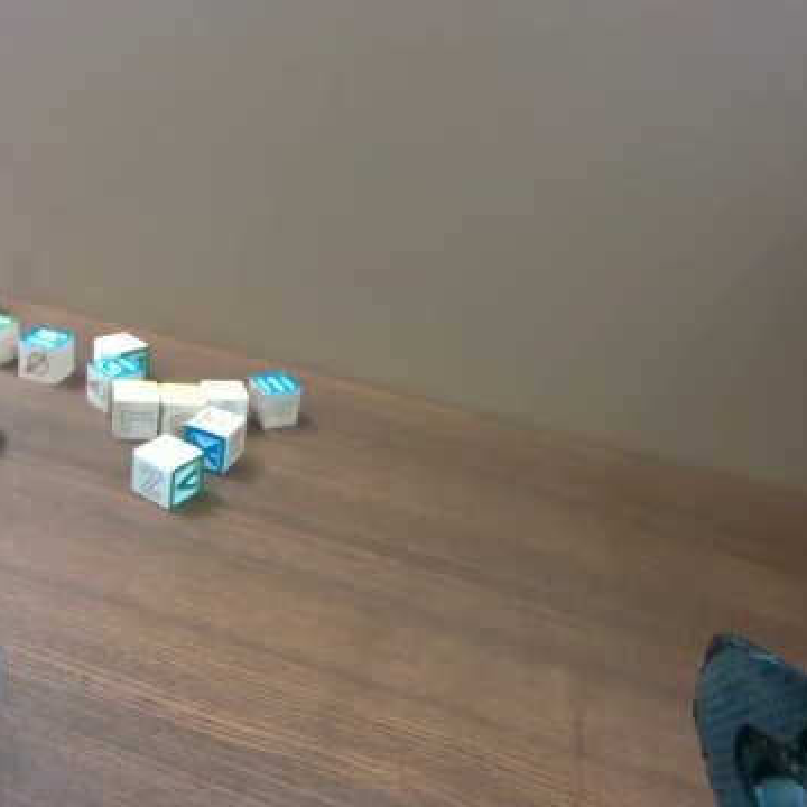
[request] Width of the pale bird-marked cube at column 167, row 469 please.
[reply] 0.041m.
